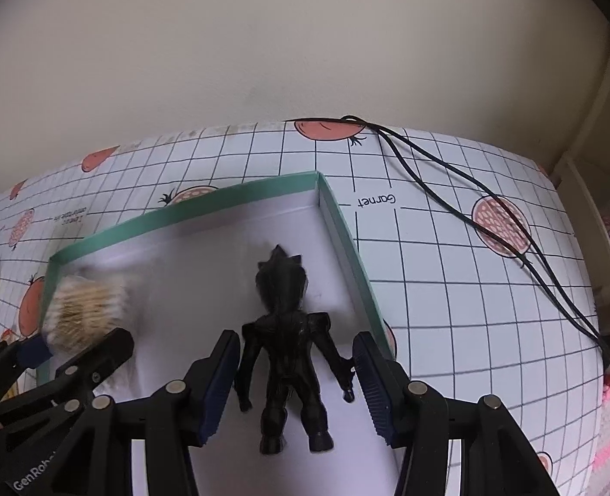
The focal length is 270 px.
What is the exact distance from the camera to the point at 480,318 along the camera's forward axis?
14.0 cm

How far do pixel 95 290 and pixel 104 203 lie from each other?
0.426 feet

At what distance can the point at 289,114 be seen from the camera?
10.69 inches

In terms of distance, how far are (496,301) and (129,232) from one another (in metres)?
0.258

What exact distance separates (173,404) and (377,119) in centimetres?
30.6

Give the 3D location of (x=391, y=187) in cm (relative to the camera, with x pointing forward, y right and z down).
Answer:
(19.3, 6.6, -4.6)

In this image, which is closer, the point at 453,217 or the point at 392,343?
the point at 392,343

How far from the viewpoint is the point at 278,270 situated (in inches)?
5.00

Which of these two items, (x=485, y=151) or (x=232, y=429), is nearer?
(x=232, y=429)

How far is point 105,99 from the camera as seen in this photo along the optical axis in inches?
8.94

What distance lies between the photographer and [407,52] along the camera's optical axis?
0.199m

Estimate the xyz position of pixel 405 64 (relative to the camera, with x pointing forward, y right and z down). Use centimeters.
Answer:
(21.1, 10.3, -18.9)

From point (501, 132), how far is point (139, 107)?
45.0cm

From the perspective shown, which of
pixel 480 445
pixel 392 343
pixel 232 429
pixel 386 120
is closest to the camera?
pixel 480 445

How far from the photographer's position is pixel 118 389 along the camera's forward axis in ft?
0.389

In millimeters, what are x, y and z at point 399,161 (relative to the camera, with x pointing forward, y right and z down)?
(208, 80, -74)

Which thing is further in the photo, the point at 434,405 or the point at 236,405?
the point at 236,405

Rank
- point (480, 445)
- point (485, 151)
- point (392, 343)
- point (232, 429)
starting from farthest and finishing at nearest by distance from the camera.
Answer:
point (485, 151) > point (392, 343) > point (232, 429) > point (480, 445)

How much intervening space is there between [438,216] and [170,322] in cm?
19.7

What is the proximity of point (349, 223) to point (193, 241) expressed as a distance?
0.350 ft

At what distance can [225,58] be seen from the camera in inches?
8.40

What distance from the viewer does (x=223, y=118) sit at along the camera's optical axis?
0.272 m

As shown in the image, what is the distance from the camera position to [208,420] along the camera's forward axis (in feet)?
0.203
